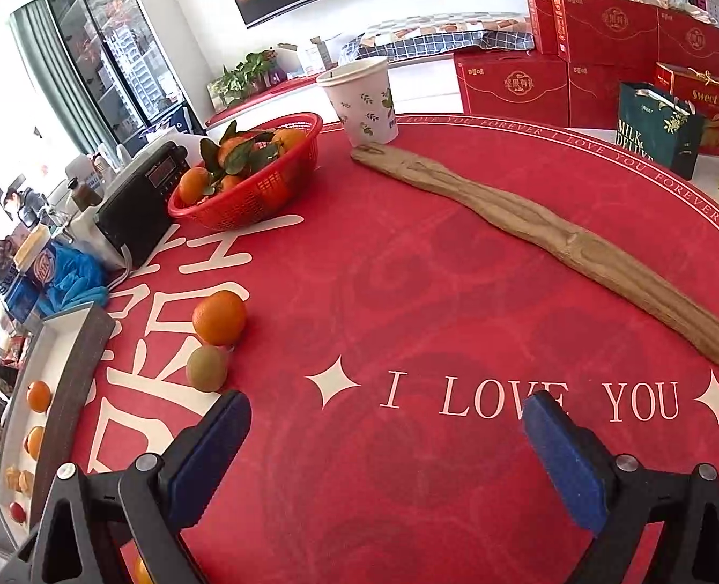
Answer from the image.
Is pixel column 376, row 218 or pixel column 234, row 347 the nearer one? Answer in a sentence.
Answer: Of pixel column 234, row 347 and pixel column 376, row 218, the one nearer the lens is pixel column 234, row 347.
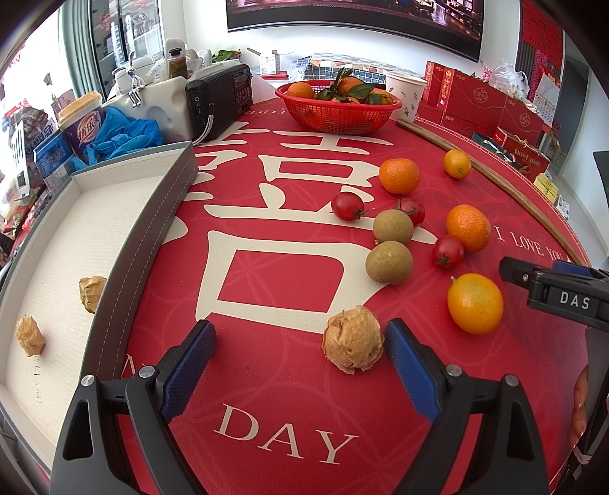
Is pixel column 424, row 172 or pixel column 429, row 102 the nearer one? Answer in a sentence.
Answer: Of pixel column 429, row 102 and pixel column 424, row 172, the one nearer the lens is pixel column 424, row 172.
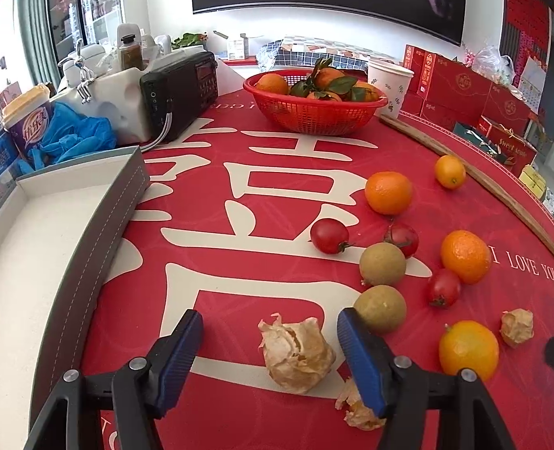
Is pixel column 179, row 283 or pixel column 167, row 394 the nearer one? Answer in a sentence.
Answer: Of pixel column 167, row 394 and pixel column 179, row 283, the one nearer the lens is pixel column 167, row 394.
